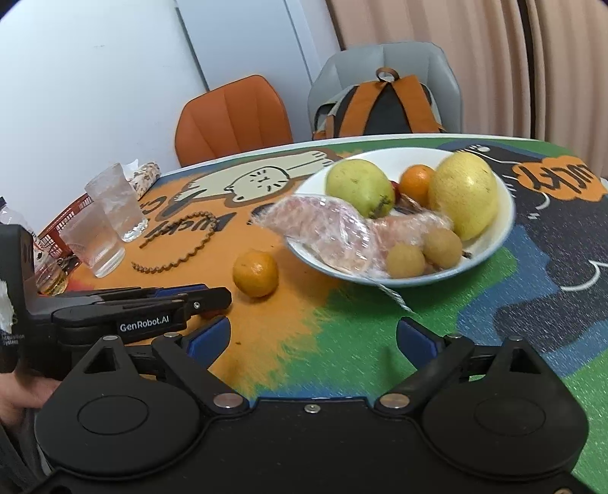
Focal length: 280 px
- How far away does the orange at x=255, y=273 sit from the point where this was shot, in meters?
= 0.222
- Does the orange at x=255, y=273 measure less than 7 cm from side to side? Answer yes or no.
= yes
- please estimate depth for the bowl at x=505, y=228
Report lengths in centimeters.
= 16.7
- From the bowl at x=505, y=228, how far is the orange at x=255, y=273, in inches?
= 7.6
